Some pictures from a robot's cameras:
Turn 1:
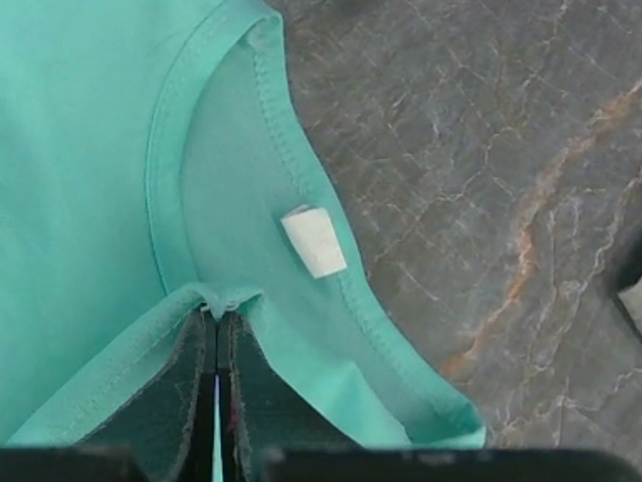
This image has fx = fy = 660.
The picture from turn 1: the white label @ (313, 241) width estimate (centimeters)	1.6
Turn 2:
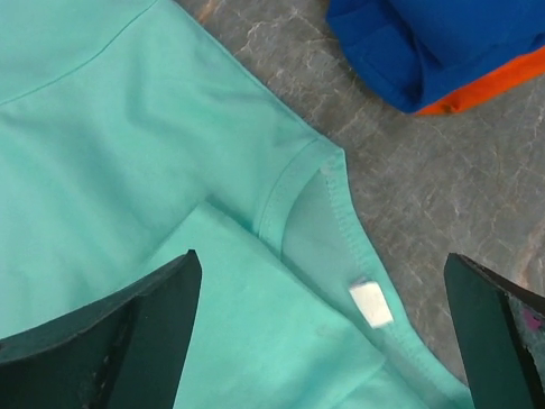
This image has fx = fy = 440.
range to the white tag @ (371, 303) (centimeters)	25.2
